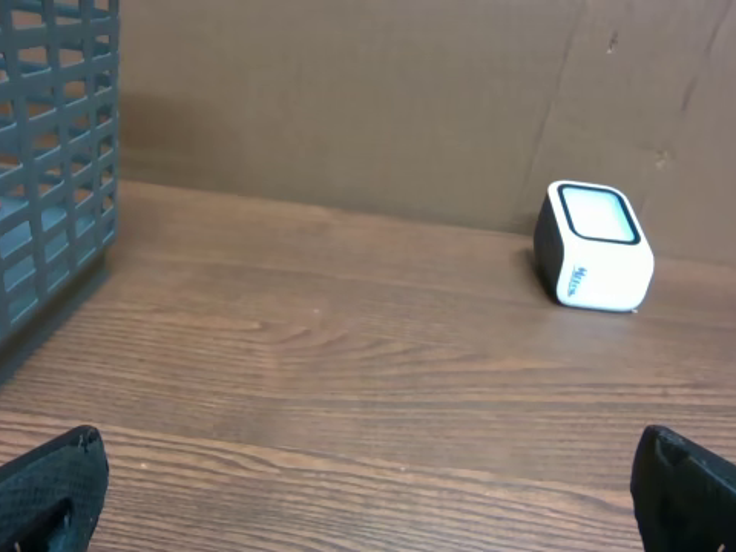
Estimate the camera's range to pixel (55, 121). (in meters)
0.295 meters

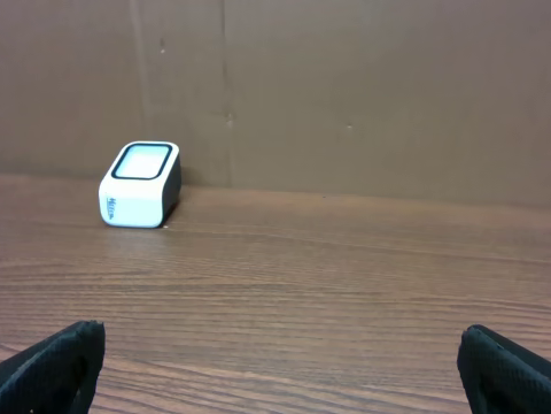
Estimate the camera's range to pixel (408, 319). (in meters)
0.359 meters

